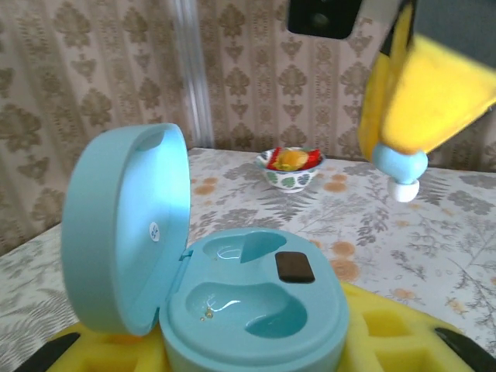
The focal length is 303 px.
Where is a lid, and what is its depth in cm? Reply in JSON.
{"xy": [125, 228], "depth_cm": 6.2}
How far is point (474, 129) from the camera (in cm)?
57.0
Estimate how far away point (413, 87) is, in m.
0.108
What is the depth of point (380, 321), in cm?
6.7
